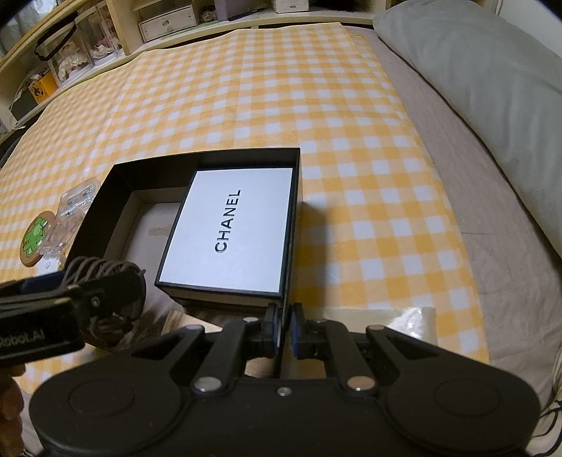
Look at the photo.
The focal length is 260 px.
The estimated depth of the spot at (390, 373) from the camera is 62 millimeters.
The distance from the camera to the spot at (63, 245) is 242 millimeters.
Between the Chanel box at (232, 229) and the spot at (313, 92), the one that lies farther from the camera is the spot at (313, 92).
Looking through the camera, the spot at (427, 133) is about 297 millimeters away.
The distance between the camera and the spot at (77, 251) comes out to 180 millimeters.
